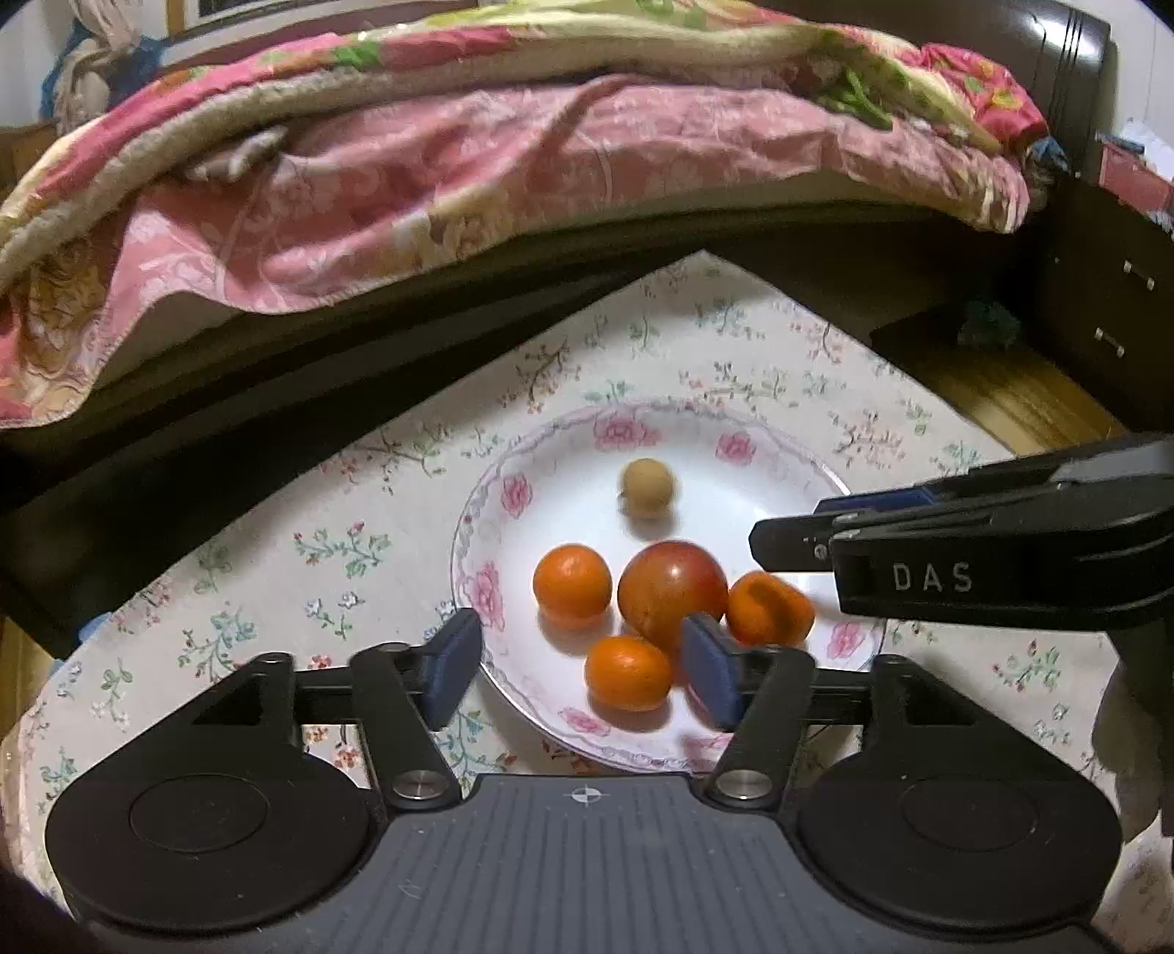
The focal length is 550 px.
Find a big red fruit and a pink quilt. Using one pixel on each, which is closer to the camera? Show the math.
Big red fruit: at (672, 595), depth ≈ 19.8 cm
Pink quilt: at (367, 191), depth ≈ 24.1 cm
Compare the depths: 19.8 < 24.1
Answer: big red fruit
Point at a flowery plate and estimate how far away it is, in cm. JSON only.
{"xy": [507, 500], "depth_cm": 24.6}
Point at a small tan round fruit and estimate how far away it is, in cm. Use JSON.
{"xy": [648, 485], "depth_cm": 25.1}
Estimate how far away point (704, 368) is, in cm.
35.1
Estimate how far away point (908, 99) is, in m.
0.524
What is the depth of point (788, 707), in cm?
7.9
